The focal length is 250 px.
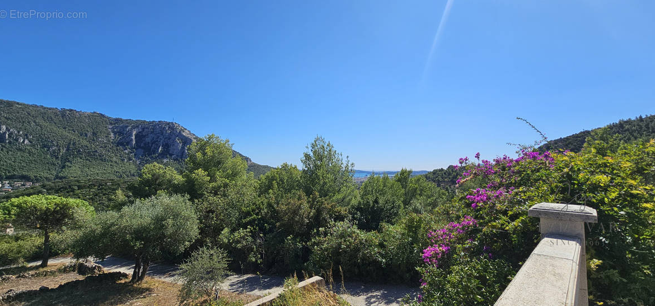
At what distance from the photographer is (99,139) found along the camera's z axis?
67415mm

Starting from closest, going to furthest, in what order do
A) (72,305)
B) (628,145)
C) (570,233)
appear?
(570,233), (628,145), (72,305)

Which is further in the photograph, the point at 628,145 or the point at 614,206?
the point at 628,145

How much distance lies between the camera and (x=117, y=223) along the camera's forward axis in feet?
26.7

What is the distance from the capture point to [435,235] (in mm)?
4747

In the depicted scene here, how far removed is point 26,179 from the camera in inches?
1935

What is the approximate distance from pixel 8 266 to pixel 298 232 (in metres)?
18.6

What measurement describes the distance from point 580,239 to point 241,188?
1561cm

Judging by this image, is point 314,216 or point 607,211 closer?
point 607,211

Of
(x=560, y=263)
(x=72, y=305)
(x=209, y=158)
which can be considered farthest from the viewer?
(x=209, y=158)

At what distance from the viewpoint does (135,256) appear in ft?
29.2

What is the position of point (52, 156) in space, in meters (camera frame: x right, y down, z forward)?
(-62.56, 0.84, 55.22)

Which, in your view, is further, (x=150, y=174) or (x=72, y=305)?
(x=150, y=174)

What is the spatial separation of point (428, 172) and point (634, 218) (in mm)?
66961

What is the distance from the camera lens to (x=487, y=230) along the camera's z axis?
301 centimetres

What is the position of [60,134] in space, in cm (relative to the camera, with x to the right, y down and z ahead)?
(-6615, -462, 6010)

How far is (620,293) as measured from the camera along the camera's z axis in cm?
239

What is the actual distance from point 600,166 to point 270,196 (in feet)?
35.5

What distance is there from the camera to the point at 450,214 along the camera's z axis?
4744 mm

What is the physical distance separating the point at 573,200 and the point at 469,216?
47.1 inches

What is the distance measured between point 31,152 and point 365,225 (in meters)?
80.7

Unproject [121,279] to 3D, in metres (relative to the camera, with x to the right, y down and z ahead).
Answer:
(-8.43, 5.16, 9.98)

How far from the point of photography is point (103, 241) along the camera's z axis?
8.06m
